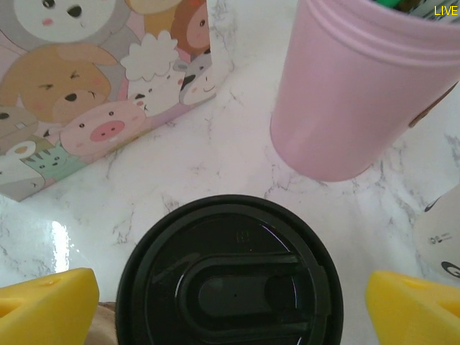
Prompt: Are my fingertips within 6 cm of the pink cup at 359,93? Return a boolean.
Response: false

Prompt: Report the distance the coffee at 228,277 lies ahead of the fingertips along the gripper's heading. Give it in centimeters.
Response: 1.0 cm

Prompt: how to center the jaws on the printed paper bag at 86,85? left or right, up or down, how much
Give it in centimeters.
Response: left by 9.7 cm; up by 4.4 cm

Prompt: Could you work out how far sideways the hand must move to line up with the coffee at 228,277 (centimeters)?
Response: left by 0.1 cm

